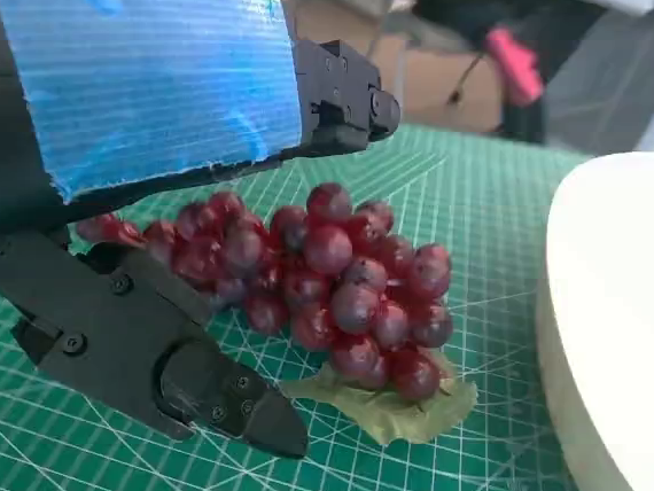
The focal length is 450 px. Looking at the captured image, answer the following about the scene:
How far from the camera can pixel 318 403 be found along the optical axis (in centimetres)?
17.7

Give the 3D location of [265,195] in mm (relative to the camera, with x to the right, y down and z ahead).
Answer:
(-38, -31, 280)

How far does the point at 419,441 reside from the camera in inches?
6.62

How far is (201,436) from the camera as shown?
16.2 cm

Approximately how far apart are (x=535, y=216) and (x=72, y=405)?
271 mm

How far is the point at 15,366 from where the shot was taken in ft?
0.574

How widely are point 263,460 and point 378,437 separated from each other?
43mm

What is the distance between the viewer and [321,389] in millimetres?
180

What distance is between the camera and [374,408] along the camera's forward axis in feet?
0.574

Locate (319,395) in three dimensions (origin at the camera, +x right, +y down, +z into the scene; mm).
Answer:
(-3, 59, 179)

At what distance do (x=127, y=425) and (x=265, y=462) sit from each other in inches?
2.08

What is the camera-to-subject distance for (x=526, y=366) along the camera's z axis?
20.0cm

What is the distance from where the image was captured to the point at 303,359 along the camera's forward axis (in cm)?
19.1

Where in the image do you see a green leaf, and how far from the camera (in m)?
[386,407], 0.176 m
